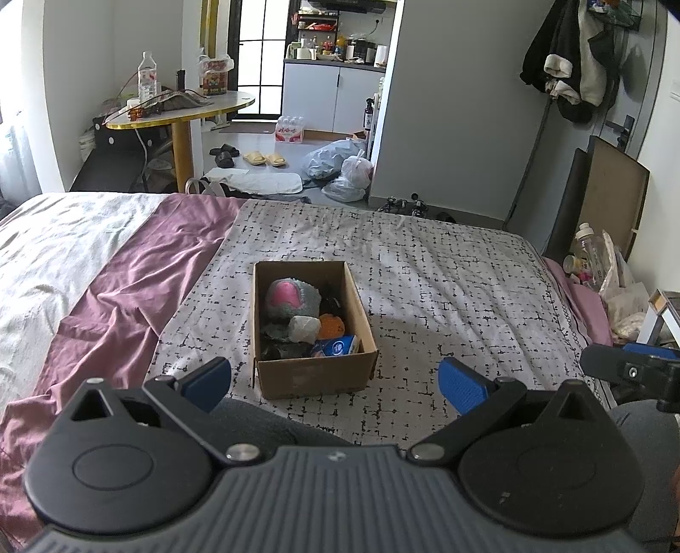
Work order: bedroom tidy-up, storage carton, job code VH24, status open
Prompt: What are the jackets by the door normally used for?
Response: They are worn over other clothes to keep a person warm.

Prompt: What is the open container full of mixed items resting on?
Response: The patterned bedspread

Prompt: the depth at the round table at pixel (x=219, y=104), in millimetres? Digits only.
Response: 841

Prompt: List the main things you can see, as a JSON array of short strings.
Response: ["bed", "cardboard box", "patterned bedspread", "round-edged table", "plastic bottles", "plastic bags", "slippers", "hanging jackets", "door", "kitchen cabinets"]

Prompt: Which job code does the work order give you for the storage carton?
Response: VH24

